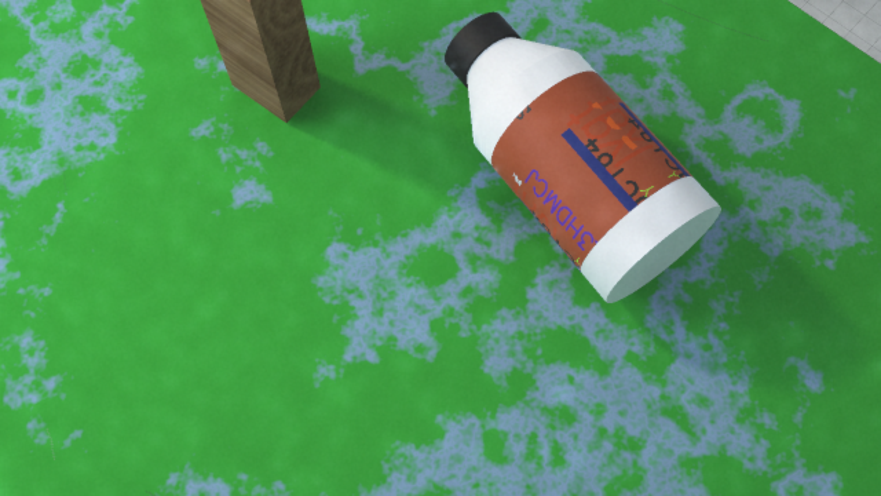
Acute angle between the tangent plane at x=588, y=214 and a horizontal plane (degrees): 46 degrees
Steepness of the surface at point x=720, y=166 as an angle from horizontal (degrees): 0 degrees
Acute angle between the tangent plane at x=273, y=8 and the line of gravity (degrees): 0 degrees
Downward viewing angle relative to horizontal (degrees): 67 degrees
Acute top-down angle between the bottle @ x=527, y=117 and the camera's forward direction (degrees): 35 degrees
